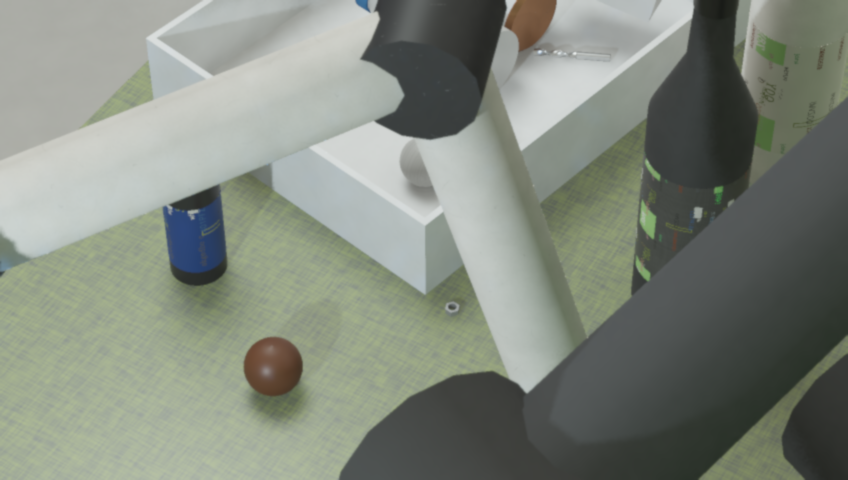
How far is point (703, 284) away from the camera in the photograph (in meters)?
1.038

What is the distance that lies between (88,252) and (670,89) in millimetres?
477

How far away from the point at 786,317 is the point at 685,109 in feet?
1.663

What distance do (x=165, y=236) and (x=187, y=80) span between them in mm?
128

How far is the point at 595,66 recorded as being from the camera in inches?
73.36

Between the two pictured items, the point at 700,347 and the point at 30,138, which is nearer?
the point at 700,347

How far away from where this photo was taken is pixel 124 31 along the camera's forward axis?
3.183m

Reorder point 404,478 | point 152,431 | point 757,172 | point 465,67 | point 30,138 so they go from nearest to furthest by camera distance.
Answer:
point 404,478 → point 465,67 → point 152,431 → point 757,172 → point 30,138

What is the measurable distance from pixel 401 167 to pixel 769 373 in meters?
0.750

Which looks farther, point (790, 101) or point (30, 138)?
point (30, 138)

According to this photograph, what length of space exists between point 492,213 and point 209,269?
0.492 m

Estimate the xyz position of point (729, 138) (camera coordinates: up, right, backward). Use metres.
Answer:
(0.069, 0.207, -1.533)

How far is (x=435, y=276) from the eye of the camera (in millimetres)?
1692

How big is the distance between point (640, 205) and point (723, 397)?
1.979 feet

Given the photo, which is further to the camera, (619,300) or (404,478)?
(619,300)

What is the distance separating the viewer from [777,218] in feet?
3.446

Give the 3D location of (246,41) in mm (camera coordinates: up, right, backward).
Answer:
(164, -147, -1875)

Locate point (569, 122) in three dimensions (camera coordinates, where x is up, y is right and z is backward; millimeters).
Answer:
(90, 111, -1729)

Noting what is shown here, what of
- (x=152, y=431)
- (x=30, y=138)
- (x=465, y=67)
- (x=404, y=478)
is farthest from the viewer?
(x=30, y=138)

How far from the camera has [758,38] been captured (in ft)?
5.505

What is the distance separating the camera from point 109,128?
1.147 metres

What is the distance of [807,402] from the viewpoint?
4.549ft

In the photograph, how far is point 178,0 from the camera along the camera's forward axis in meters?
3.228
